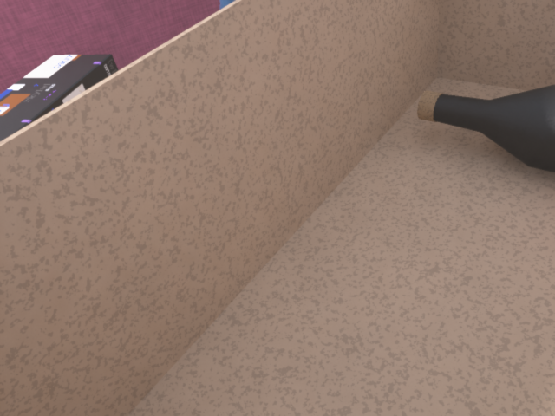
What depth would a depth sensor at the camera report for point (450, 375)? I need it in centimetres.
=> Point (450, 375) has a depth from the camera of 33.9 cm.
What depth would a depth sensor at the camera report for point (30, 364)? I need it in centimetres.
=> Point (30, 364) has a depth from the camera of 28.4 cm.
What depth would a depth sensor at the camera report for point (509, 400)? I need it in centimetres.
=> Point (509, 400) has a depth from the camera of 32.0 cm.
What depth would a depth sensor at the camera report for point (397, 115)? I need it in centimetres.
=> Point (397, 115) has a depth from the camera of 57.8 cm.
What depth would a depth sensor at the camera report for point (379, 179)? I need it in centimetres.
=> Point (379, 179) has a depth from the camera of 50.8 cm.
